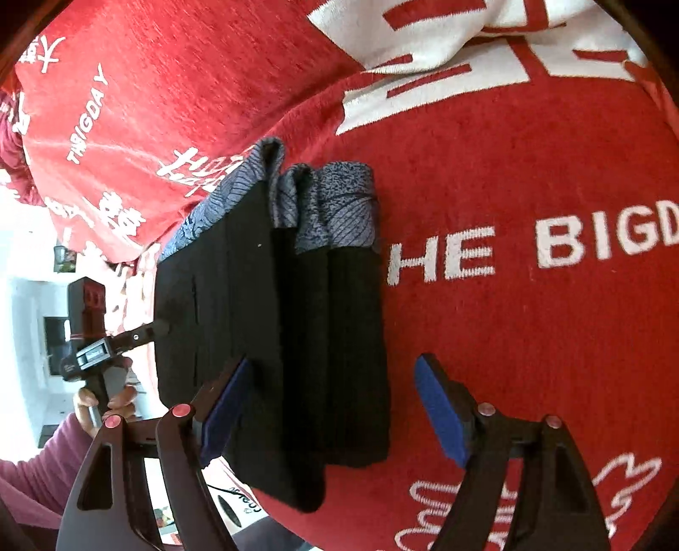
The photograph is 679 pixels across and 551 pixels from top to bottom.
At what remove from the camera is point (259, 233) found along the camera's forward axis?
0.121 meters

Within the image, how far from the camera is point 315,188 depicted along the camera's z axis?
0.432 feet

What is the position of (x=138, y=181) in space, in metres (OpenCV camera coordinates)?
(-0.362, -0.197, 0.358)

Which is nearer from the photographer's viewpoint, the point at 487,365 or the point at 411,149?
the point at 487,365

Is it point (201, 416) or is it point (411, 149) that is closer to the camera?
point (201, 416)

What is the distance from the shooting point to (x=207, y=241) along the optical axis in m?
0.171

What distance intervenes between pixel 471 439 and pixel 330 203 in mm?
120

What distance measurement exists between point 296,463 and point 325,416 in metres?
0.028

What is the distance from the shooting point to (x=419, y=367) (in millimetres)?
105

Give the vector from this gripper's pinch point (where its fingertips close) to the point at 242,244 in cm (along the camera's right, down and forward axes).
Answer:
(-4.9, -5.9, 0.1)

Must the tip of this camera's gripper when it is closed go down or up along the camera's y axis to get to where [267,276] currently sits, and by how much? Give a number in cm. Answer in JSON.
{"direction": "up", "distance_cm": 4.2}

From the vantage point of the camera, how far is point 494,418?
6.3 centimetres

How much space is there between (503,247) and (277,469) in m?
0.156

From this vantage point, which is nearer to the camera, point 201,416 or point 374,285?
point 201,416

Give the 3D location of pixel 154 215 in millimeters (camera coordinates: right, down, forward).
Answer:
(-385, -155, 454)

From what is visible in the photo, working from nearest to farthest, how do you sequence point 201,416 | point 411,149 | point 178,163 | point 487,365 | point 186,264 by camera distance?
point 201,416 < point 487,365 < point 411,149 < point 186,264 < point 178,163

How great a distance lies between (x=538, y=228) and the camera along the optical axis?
0.325 feet

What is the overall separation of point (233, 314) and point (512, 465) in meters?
0.173

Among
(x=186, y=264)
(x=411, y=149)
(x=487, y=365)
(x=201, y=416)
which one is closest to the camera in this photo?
(x=201, y=416)

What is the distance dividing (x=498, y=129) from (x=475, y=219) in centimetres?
6.5

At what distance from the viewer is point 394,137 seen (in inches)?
6.40

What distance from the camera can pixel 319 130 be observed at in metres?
0.212

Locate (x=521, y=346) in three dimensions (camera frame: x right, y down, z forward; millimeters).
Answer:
(90, 28, 99)

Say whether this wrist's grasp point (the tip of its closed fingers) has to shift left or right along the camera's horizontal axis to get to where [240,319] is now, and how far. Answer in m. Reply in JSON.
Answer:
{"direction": "left", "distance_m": 0.049}

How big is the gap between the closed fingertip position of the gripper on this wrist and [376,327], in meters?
0.026

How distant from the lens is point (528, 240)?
0.102 m

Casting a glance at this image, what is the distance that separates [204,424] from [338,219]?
10.6 centimetres
